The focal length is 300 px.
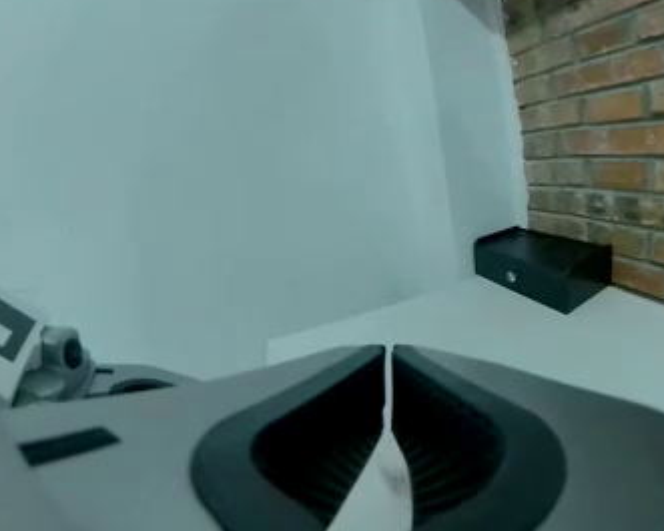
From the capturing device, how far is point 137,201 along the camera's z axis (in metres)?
0.624

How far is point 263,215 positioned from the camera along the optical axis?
671mm

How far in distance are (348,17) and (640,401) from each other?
34.15 inches

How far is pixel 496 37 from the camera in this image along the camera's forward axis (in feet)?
1.535

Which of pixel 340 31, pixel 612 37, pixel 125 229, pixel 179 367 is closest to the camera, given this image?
pixel 612 37

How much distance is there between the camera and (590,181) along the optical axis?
396 mm

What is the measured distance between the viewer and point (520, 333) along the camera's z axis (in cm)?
40.1

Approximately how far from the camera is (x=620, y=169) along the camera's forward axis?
0.329 metres

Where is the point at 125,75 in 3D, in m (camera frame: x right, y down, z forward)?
(-0.473, -0.382, 0.538)

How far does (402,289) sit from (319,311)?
0.215 metres

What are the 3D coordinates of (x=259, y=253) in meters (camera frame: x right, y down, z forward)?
(-0.163, -0.025, 0.695)

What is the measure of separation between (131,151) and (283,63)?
0.384 m

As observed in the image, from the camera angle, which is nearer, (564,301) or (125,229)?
(564,301)

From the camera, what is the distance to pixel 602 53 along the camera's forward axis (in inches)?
10.95

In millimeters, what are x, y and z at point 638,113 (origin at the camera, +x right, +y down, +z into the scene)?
(444, -207, 264)

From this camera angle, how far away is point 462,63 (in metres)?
0.488

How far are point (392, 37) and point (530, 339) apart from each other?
70.3cm

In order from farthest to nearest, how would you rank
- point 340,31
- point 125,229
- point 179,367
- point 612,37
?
1. point 179,367
2. point 125,229
3. point 340,31
4. point 612,37

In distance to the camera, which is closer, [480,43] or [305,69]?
[480,43]

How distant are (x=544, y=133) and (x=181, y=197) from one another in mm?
775

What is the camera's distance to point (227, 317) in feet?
2.388

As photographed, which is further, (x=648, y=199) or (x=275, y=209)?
(x=275, y=209)

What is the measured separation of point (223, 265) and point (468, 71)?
26.78 inches
